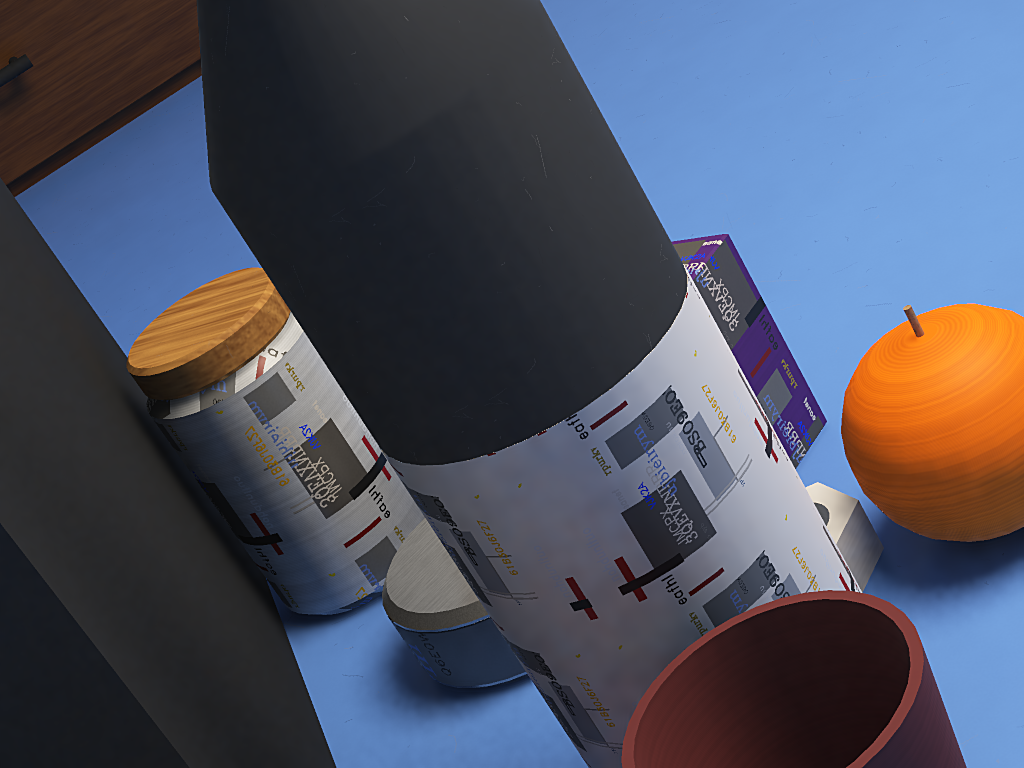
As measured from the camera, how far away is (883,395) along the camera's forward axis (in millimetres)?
579

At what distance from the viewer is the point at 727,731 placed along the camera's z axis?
47.3cm

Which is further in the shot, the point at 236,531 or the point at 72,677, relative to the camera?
the point at 236,531

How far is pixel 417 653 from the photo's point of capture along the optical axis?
0.68m

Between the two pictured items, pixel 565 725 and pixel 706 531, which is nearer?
pixel 706 531

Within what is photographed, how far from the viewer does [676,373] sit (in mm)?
467

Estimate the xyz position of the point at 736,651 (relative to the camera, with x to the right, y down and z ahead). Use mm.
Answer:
(53, 63, 471)

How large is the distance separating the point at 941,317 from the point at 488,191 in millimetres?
207

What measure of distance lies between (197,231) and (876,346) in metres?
0.74

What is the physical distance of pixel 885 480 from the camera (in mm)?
582

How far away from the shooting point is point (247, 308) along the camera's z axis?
71.8cm

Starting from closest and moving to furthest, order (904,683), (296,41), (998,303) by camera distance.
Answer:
(296,41), (904,683), (998,303)

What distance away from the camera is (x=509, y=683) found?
2.195 ft

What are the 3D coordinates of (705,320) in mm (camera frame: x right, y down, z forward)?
(47, -15, 483)

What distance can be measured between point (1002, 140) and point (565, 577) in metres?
0.41

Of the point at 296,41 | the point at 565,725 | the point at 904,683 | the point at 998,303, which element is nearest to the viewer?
the point at 296,41

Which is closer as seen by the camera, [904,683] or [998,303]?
[904,683]

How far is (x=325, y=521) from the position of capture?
2.424 ft

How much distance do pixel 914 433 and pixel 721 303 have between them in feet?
0.37

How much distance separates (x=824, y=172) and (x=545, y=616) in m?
0.43

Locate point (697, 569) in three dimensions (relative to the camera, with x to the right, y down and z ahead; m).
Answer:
(0.045, 0.045, 0.478)

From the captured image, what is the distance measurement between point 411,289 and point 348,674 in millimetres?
316

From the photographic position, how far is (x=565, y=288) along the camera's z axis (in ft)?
1.46
